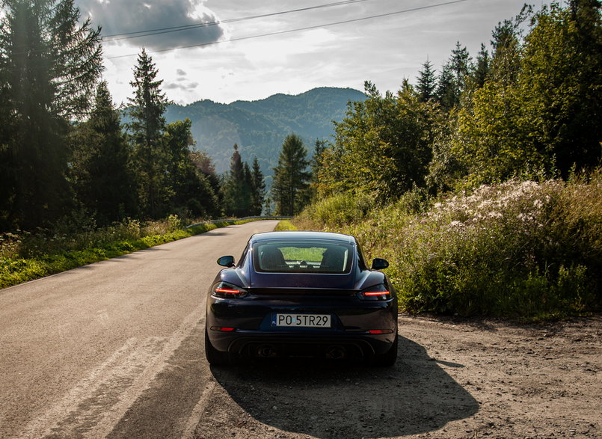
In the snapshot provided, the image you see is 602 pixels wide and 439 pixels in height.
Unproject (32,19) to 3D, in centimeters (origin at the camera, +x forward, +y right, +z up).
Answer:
(2450, -1401, 1046)

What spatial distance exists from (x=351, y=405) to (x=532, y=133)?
13711 mm

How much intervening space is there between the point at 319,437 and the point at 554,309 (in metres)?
5.09

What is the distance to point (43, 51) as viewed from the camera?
24594 mm

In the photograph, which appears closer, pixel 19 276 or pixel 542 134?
pixel 19 276

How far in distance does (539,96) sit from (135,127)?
141ft

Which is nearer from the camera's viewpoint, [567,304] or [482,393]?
[482,393]

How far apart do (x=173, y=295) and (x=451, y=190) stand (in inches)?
503

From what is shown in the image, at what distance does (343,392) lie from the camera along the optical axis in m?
4.12

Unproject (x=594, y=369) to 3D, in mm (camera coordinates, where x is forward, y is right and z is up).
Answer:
(4719, 2947, -1504)

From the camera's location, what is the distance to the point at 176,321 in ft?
22.6

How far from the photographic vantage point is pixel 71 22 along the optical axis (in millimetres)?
25734

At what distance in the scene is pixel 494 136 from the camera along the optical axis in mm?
15781

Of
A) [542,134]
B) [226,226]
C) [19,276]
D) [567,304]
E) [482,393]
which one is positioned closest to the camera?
[482,393]

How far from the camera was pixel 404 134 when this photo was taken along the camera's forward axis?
72.5 feet

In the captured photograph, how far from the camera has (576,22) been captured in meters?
15.2

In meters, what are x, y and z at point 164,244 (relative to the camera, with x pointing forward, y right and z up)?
(23.75, -6.89, -1.29)

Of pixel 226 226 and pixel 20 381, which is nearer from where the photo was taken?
pixel 20 381

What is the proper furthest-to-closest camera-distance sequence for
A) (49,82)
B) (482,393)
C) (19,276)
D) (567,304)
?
(49,82)
(19,276)
(567,304)
(482,393)

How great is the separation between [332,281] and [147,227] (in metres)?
25.0

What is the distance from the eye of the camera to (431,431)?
3.28 m

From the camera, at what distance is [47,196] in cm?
2556

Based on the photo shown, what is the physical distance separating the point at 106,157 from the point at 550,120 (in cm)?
3991
